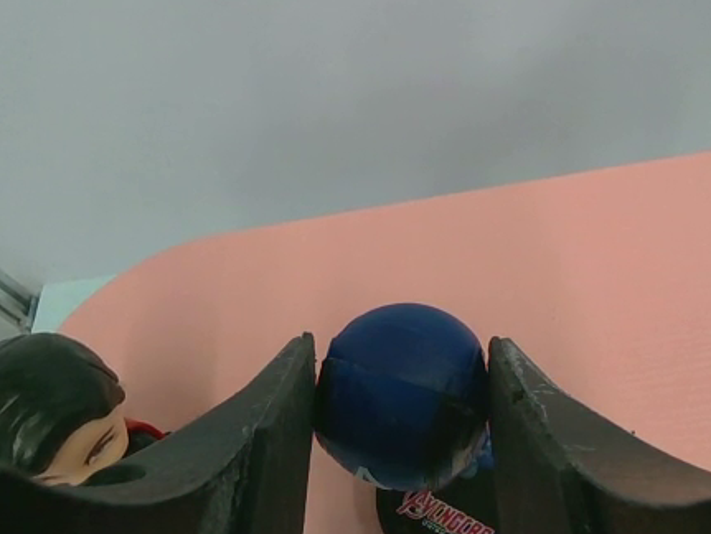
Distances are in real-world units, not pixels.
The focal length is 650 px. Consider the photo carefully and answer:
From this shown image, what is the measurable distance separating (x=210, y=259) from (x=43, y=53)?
33.1 centimetres

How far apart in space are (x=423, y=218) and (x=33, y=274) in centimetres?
63.7

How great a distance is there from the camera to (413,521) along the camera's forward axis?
0.689 feet

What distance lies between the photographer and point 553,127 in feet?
1.969

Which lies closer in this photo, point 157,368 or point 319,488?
point 319,488

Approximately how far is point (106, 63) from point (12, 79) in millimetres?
80

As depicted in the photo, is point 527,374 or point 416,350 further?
point 416,350

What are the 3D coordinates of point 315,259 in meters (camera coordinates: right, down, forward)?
(-0.017, -0.003, 0.283)

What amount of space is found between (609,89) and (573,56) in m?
0.056

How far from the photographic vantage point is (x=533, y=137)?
610 millimetres

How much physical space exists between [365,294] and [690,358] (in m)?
0.127

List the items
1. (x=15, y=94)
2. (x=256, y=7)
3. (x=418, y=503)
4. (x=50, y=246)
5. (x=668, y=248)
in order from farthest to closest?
(x=50, y=246) > (x=15, y=94) > (x=256, y=7) > (x=668, y=248) > (x=418, y=503)

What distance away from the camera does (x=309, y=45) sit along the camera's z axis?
52.0 cm

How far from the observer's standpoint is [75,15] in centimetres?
49.5

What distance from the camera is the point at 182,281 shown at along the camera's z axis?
0.954ft

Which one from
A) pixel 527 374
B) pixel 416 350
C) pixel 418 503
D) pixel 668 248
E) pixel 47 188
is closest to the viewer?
pixel 527 374

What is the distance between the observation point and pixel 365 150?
2.036ft

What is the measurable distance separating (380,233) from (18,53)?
39.2 cm

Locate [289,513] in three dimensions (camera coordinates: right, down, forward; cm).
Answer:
(-1.1, 4.1, 10.7)

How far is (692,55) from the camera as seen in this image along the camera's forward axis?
53.1cm

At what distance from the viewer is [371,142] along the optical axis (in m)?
0.612

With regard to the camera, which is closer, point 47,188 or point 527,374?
point 527,374

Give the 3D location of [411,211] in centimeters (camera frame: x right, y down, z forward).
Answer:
(2.5, -2.4, 28.6)
